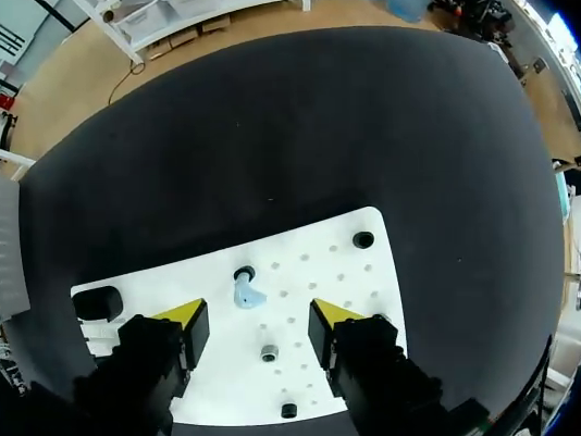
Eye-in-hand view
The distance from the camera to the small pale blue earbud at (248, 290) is 12 centimeters.
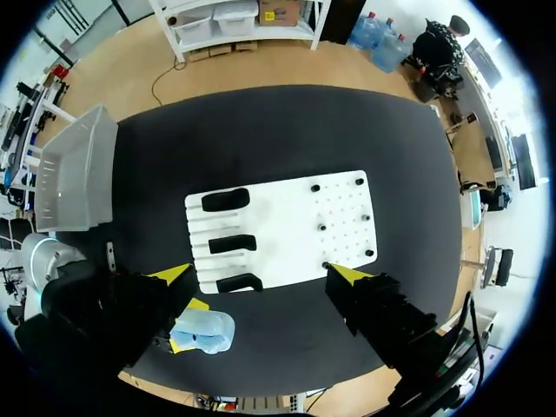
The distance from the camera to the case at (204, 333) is 9 centimeters.
